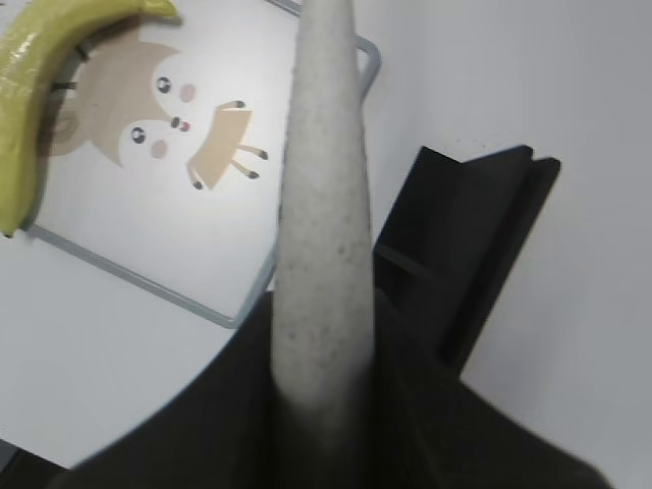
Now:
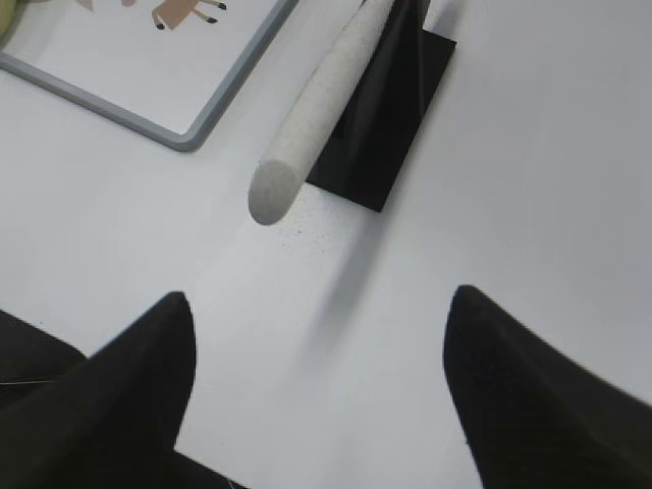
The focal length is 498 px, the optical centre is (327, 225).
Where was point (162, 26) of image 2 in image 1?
[200, 185]
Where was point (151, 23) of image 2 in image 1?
[186, 181]
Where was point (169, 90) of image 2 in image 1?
[214, 264]
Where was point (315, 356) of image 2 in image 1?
out of view
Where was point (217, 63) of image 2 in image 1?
[261, 231]
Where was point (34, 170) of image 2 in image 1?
[97, 351]
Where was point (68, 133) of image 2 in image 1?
[122, 311]
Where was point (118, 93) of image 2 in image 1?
[164, 268]
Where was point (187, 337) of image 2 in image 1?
on the gripper
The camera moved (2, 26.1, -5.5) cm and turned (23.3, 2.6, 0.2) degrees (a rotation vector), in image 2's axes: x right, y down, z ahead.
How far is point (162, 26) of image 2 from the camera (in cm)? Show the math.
Same point in image 1: (200, 185)
Lens distortion: small
Without the rotation = (200, 185) rotated by (-23.3, -2.6, -0.2) degrees = (168, 395)
Parallax in y = 395 - 26 = 369 px
Pixels from centre = 395 - 225 = 170 px
Depth = (focal length × move down - pixels from centre × move ahead) / parallax = (498 × 26.1 - 170 × (-5.5)) / 369 = (12997.8 - (-935)) / 369 = 13932.8 / 369 = 37.8 cm
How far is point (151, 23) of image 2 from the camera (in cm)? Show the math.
Same point in image 1: (186, 181)
Lens distortion: small
Without the rotation = (186, 181) rotated by (-23.3, -2.6, -0.2) degrees = (154, 391)
Parallax in y = 391 - 23 = 368 px
Pixels from centre = 391 - 225 = 166 px
Depth = (focal length × move down - pixels from centre × move ahead) / parallax = (498 × 26.1 - 166 × (-5.5)) / 368 = (12997.8 - (-913)) / 368 = 13910.8 / 368 = 37.8 cm
